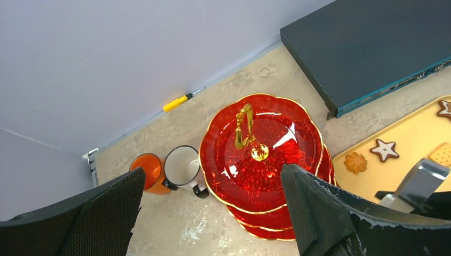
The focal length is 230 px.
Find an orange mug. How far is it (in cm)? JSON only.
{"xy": [148, 161], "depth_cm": 54.4}
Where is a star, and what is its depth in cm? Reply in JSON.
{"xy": [384, 149], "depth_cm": 46.2}
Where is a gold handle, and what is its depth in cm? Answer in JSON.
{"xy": [260, 151], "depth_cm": 30.5}
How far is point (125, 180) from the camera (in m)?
0.116
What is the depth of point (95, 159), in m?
0.699
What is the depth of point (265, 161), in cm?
30.0
